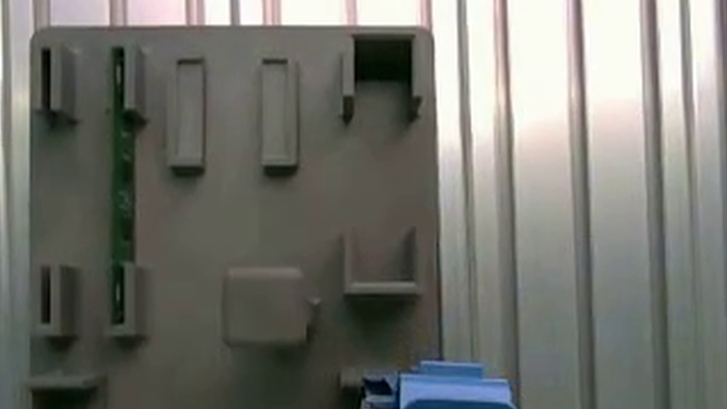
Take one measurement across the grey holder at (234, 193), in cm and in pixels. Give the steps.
True size: about 20.3 cm
Edge pixels: (33, 239), (435, 239)
Size in the image = 435 - 33 = 402 px
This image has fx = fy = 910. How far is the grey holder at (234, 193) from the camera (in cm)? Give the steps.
Distance from the camera = focal length * true size / size in the image = 910 * 20.3 / 402 = 46.0 cm
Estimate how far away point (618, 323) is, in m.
0.470
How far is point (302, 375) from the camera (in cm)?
45.8
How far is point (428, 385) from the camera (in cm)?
13.6
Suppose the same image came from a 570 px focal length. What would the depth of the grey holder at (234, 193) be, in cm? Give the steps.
Distance from the camera = focal length * true size / size in the image = 570 * 20.3 / 402 = 28.8 cm
